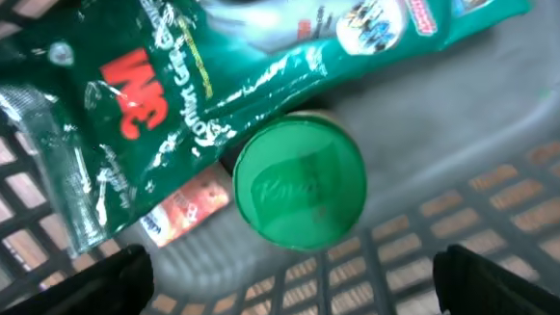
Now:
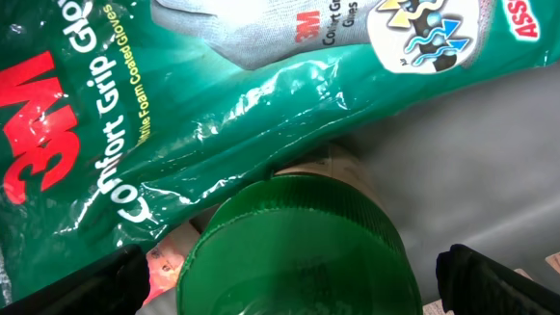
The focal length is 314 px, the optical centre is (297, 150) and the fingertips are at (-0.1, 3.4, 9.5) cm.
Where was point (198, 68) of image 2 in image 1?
[238, 55]
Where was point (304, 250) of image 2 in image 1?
[302, 145]
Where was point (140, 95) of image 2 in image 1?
[203, 72]
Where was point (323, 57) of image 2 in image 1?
[312, 46]
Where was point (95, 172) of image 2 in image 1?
[181, 116]
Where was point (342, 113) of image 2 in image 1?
[323, 77]
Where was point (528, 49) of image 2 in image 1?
[428, 40]
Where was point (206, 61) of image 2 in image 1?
[244, 50]
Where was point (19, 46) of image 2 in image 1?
[122, 45]
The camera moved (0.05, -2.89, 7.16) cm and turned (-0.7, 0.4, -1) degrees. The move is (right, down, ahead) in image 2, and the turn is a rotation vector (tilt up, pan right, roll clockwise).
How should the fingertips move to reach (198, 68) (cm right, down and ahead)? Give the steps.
In image 1: (238, 55)
Lens distortion: small
Without the rotation = (238, 55) rotated by (0.7, -0.4, 1) degrees = (237, 50)
Shift in x = 237 - 198 = 39 px
Pixels from centre = 237 - 297 = -60 px
Depth = (focal length * move right - pixels from centre * move ahead) / shift = (314 * 0.05 - (-60) * 7.16) / 39 = (15.7 - (-429.6)) / 39 = 445.3 / 39 = 11.4 cm
Right of the camera = (x - centre x) * depth / focal length = (198 - 297) * 11.4 / 314 = -3.6 cm
Down from the camera = (y - centre y) * depth / focal length = (68 - 150) * 11.4 / 314 = -3.0 cm
From the fingertips = (right, down, depth) - fingertips = (-3.6, -3.0, 11.4) - (-0.1, 3.4, 9.5) = (-3.5, -6.4, 1.9) cm
Between the fingers? no
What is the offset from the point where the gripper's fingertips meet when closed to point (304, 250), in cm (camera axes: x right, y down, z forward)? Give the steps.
In image 1: (302, 145)
Lens distortion: small
Without the rotation = (302, 145) rotated by (0.7, -0.4, 1) degrees = (300, 141)
Shift in y = 141 - 250 = -109 px
Pixels from centre = 141 - 150 = -9 px
Depth = (focal length * move down - pixels from centre * move ahead) / shift = (314 * (-2.89) - (-9) * 7.16) / (-109) = (-907.46 - (-64.44)) / (-109) = -843.02 / (-109) = 7.7 cm
Right of the camera = (x - centre x) * depth / focal length = (304 - 297) * 7.7 / 314 = 0.2 cm
Down from the camera = (y - centre y) * depth / focal length = (250 - 150) * 7.7 / 314 = 2.5 cm
From the fingertips = (right, down, depth) - fingertips = (0.2, 2.5, 7.7) - (-0.1, 3.4, 9.5) = (0.3, -0.9, -1.8) cm
Between the fingers? maybe
